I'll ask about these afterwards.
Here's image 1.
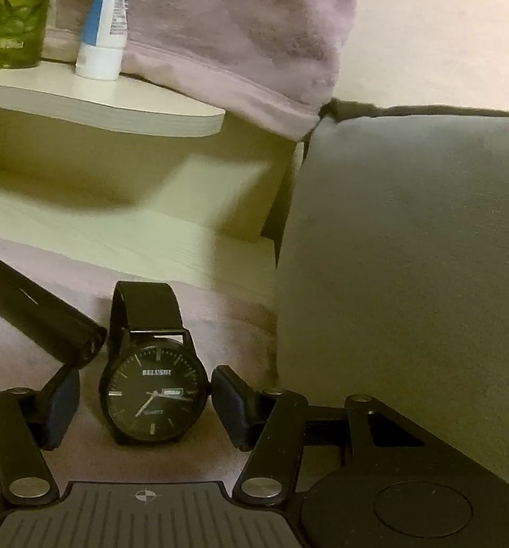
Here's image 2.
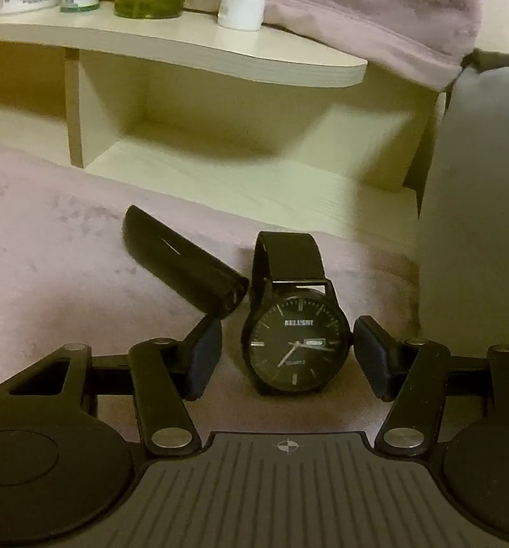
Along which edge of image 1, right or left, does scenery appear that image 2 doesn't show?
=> right
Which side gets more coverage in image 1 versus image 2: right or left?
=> right
